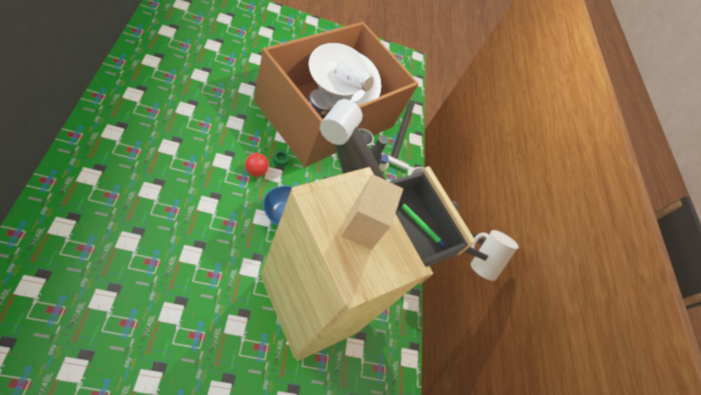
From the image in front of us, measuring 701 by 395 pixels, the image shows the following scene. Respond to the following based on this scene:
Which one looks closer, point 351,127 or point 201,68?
point 351,127

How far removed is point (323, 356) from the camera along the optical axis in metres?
1.096

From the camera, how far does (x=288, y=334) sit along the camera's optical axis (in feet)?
3.493

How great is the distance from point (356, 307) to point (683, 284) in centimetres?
159.6

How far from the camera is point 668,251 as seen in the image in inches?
69.94

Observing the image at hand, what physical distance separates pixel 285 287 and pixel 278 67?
25.06 inches

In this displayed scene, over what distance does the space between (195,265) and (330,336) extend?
0.413 m

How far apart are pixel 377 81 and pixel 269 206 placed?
560 millimetres

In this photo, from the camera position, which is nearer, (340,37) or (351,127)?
(351,127)

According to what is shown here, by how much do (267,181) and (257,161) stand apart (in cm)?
7.7

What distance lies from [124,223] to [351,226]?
68.5 cm

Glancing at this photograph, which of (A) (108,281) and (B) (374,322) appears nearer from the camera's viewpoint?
(A) (108,281)

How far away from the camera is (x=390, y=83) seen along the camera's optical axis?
1490 millimetres

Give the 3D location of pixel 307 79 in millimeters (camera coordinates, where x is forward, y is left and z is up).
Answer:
(1536, 151, 415)

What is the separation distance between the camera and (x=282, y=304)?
1044mm

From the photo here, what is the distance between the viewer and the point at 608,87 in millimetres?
1045

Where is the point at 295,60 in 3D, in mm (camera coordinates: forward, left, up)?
(1401, 175, 440)

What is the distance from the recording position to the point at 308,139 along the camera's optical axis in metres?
1.284

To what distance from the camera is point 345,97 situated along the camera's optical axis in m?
1.436

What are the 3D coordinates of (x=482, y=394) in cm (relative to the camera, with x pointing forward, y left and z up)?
(121.6, -36.7, -54.9)

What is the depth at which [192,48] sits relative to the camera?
1485 mm
